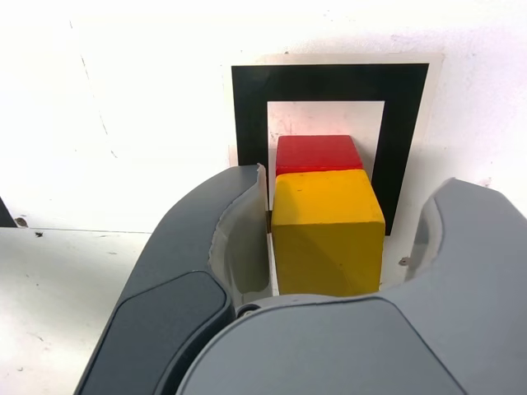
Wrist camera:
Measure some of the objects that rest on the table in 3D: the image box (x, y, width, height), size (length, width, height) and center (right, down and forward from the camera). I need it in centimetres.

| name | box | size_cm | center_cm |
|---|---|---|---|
| red block | [276, 135, 87, 42] | [3.9, 0.5, 4.0] | [2.7, -2.4, 16.3] |

